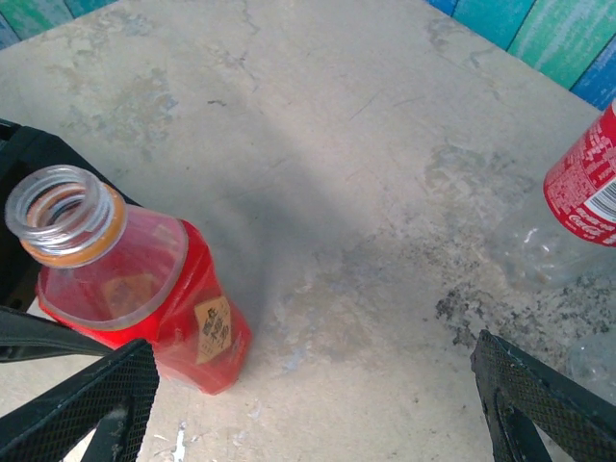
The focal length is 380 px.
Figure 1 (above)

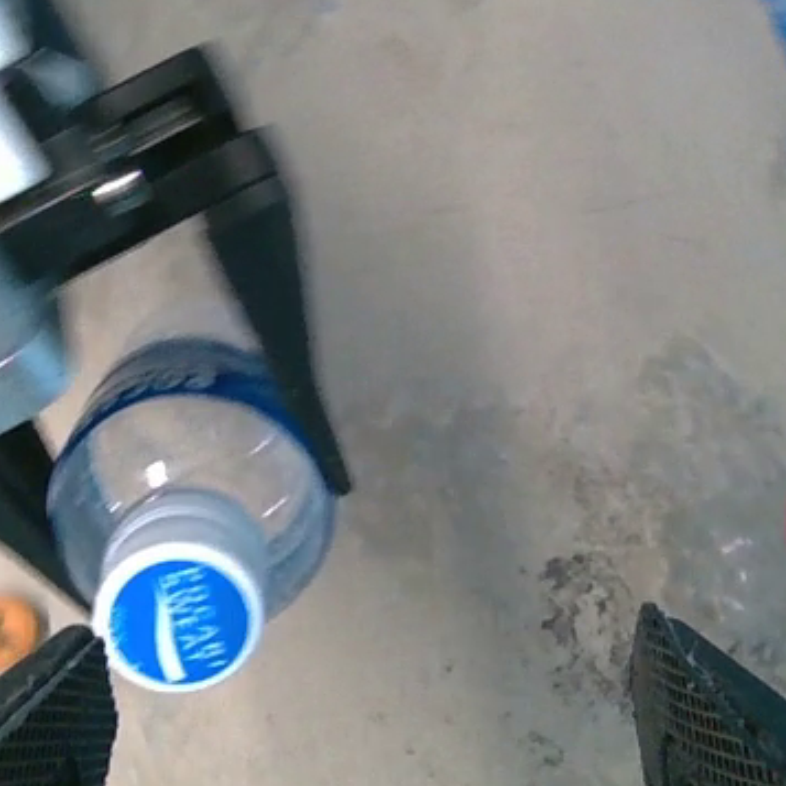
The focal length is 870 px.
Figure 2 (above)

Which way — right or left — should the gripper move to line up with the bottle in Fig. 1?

left

